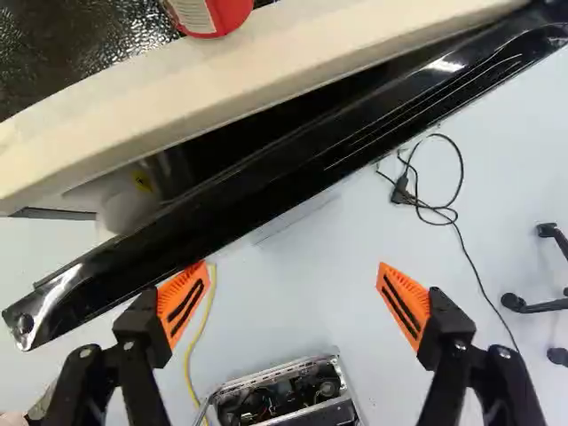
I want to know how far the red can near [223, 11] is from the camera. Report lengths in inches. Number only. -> 4.6
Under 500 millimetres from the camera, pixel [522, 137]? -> nope
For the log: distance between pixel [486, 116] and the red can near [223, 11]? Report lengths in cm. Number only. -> 133.0
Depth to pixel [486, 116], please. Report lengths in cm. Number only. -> 96.8
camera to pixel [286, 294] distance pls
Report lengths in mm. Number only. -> 916
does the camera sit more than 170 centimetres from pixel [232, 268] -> nope
